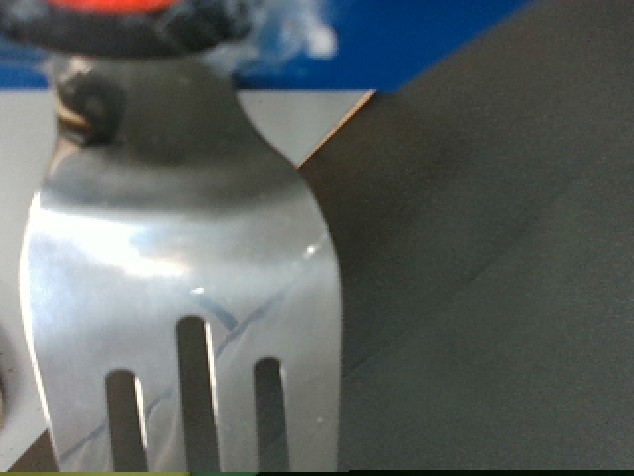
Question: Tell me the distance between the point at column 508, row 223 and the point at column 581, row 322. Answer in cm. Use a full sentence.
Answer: The direct distance between the point at column 508, row 223 and the point at column 581, row 322 works out to 6.6 cm.

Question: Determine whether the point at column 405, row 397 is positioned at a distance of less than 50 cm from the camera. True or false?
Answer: true

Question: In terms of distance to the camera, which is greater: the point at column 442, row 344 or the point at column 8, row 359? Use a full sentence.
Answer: Between the point at column 442, row 344 and the point at column 8, row 359, the greater distance from the camera belongs to the point at column 442, row 344.

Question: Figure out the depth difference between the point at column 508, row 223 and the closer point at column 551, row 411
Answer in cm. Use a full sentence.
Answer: Compared with the point at column 551, row 411, the point at column 508, row 223 is farther from the lens by 4.9 cm.

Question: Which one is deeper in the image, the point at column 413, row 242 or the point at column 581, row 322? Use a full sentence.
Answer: Between the point at column 581, row 322 and the point at column 413, row 242, the object deeper in the scene is the point at column 413, row 242.

